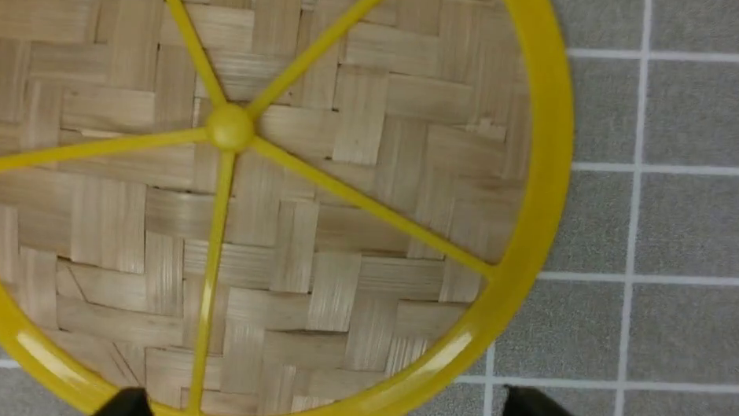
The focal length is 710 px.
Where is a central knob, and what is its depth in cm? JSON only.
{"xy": [232, 127], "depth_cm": 19.8}
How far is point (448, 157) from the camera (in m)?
0.219
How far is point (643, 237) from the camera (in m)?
0.246
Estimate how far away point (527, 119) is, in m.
0.223
